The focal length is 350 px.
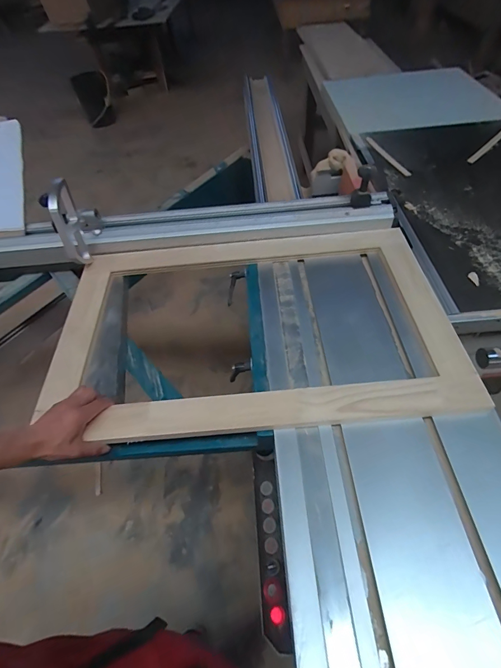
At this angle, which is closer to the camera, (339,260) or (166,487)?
(339,260)

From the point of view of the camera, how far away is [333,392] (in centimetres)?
63.3

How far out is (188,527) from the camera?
131.9 centimetres

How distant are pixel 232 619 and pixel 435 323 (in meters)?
1.137

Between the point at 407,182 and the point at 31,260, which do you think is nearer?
the point at 31,260

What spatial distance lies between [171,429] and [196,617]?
94.9 centimetres

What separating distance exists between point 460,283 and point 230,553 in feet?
3.747

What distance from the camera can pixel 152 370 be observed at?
785 millimetres

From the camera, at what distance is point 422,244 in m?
0.901

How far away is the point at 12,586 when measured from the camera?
1.204 m

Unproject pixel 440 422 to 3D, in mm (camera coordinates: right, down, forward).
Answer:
(337, 157, 615)

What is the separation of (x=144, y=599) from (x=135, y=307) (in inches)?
56.84

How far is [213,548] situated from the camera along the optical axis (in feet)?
4.135

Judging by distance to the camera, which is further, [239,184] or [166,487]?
[239,184]

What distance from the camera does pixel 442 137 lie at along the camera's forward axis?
126.4cm

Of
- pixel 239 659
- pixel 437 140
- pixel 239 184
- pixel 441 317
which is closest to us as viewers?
pixel 441 317

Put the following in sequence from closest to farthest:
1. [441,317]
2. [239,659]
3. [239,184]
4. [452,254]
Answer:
[441,317], [452,254], [239,659], [239,184]

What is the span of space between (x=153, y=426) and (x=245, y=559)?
89.2cm

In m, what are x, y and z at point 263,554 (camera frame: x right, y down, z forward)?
(0.028, 0.459, 0.722)

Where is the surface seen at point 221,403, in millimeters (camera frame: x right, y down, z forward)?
(-53, 127, 636)

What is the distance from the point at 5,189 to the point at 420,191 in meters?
1.283

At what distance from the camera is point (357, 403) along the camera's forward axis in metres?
0.617

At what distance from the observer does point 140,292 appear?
210.1 centimetres
